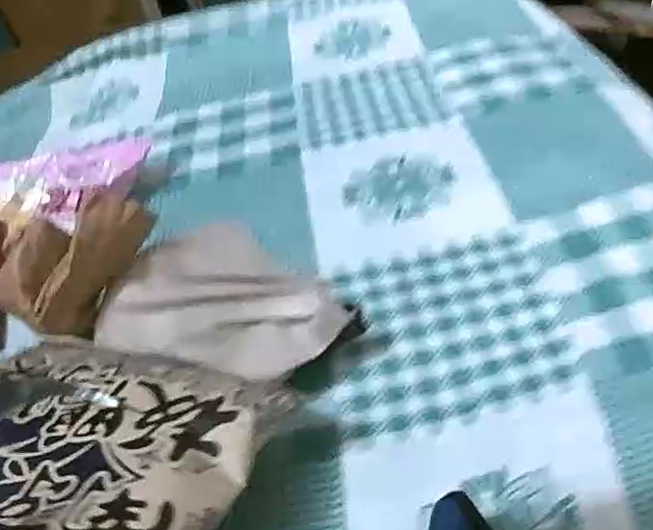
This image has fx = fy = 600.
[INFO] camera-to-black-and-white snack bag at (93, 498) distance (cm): 10.8
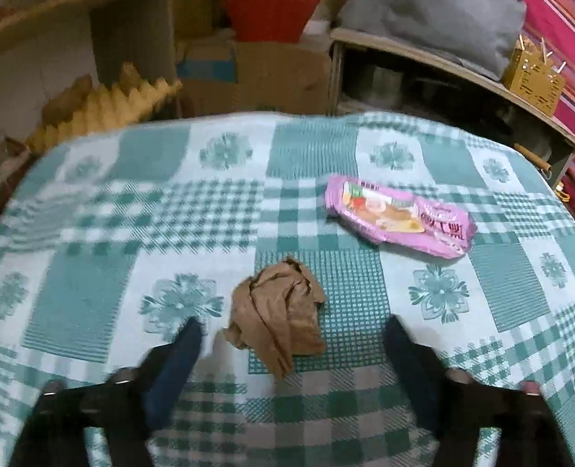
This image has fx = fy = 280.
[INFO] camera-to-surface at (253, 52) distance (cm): 48.2
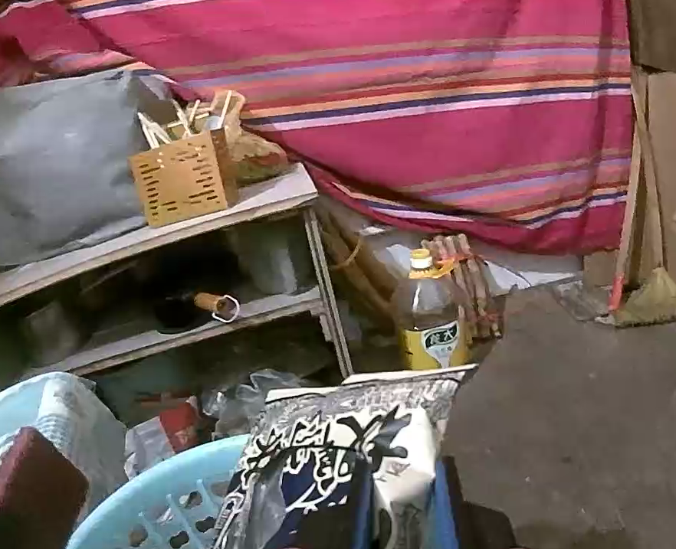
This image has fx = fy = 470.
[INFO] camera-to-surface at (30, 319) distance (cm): 81.9
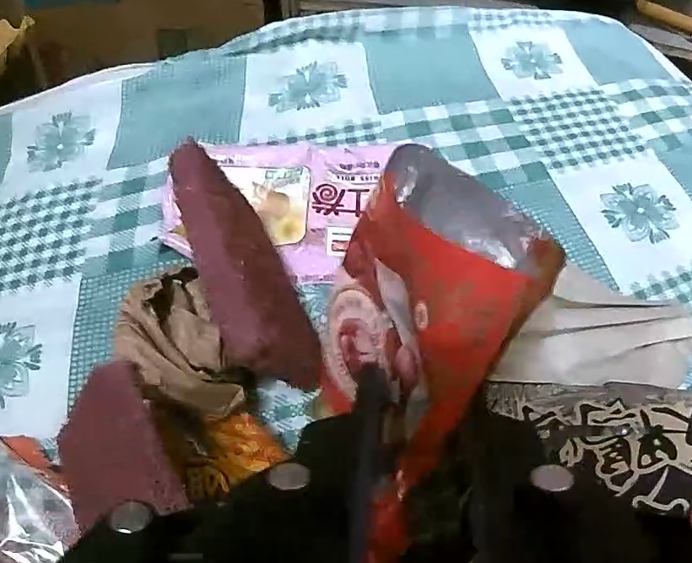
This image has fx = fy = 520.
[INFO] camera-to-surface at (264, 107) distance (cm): 29.1
